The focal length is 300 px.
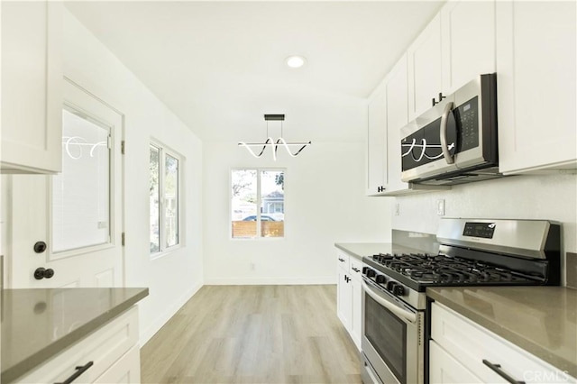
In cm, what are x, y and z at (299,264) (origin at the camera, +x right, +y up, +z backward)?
(20, -130, -539)

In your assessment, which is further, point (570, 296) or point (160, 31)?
point (160, 31)

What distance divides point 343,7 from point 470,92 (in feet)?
2.89

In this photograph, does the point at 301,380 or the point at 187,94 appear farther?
the point at 187,94

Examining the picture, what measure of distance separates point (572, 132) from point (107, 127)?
2.72 meters

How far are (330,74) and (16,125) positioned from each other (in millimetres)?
2239

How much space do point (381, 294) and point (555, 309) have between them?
2.92 feet

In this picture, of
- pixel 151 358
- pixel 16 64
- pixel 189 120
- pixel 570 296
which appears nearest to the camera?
pixel 16 64

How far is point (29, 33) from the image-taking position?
1061mm

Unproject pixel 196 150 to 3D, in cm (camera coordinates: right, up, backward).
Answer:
(-152, 68, -502)

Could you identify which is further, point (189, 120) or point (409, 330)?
point (189, 120)

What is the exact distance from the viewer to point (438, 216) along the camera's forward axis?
2367mm

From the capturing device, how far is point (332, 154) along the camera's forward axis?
216 inches

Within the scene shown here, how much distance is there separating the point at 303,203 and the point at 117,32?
3916 millimetres

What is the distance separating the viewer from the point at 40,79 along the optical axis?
110 centimetres

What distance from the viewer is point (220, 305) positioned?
165 inches

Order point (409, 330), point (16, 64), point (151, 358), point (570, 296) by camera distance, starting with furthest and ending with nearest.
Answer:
point (151, 358)
point (409, 330)
point (570, 296)
point (16, 64)

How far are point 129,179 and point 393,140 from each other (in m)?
2.26

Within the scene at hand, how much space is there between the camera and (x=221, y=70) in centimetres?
256

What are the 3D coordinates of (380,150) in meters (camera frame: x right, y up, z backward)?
(0.84, 0.37, -2.76)

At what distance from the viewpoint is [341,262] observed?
3.20 metres

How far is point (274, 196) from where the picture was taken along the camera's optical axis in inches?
216

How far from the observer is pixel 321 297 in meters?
4.51
